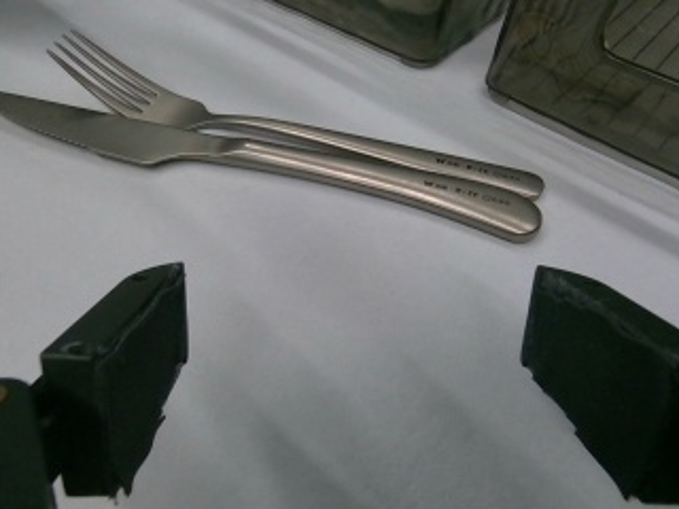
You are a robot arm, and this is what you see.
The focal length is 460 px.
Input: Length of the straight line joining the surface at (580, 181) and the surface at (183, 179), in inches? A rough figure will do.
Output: ~6 inches
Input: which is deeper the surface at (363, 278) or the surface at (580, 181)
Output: the surface at (580, 181)
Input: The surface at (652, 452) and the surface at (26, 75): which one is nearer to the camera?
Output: the surface at (652, 452)
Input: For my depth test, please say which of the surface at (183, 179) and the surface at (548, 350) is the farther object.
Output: the surface at (183, 179)
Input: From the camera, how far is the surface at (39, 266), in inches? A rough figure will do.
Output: ~6 inches
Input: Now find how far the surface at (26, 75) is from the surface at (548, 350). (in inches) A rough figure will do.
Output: ~9 inches
